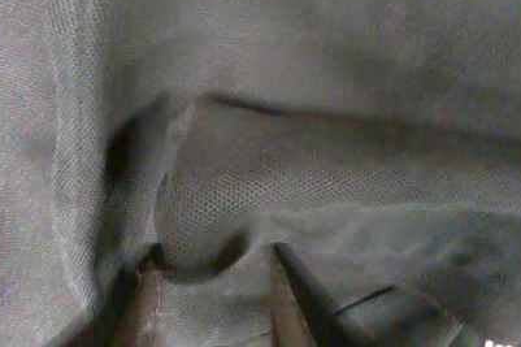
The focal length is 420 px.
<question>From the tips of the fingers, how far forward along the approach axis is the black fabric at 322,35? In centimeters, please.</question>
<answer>4.6 cm.</answer>
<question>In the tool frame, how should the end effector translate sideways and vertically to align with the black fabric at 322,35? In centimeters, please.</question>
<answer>3.0 cm to the right, 4.0 cm up.</answer>
